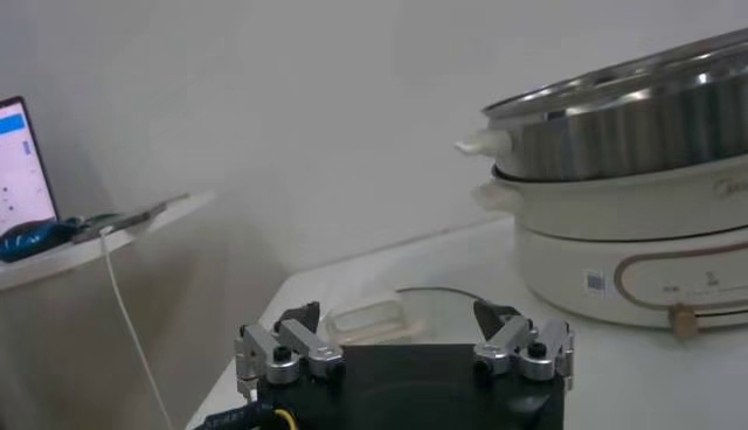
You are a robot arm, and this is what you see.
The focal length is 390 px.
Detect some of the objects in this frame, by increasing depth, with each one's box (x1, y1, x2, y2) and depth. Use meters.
- stainless steel steamer pot: [462, 29, 748, 182]; 0.263 m
- white electric cooker: [457, 30, 748, 335]; 0.293 m
- blue computer mouse: [0, 219, 81, 262]; 0.451 m
- laptop: [0, 96, 57, 235]; 0.693 m

